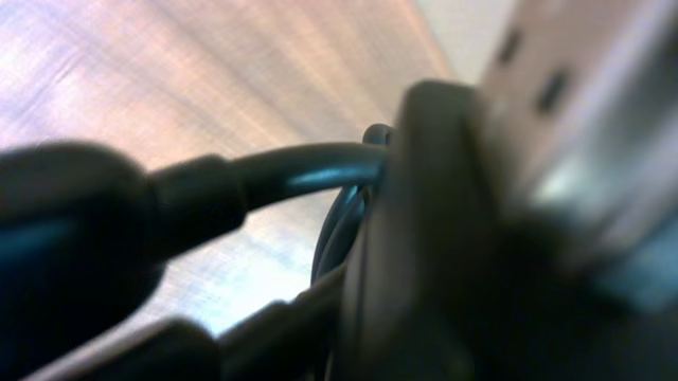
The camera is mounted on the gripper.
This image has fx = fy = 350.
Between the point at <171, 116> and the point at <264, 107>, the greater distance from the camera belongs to the point at <264, 107>.
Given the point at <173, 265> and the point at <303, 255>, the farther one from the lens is the point at <303, 255>.
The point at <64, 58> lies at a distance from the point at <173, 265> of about 5.4in.
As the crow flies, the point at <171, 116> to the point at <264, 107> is 2.9in.
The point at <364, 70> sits 14.0in from the camera.
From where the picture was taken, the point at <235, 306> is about 10.4in away.
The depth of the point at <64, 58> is 7.4in.
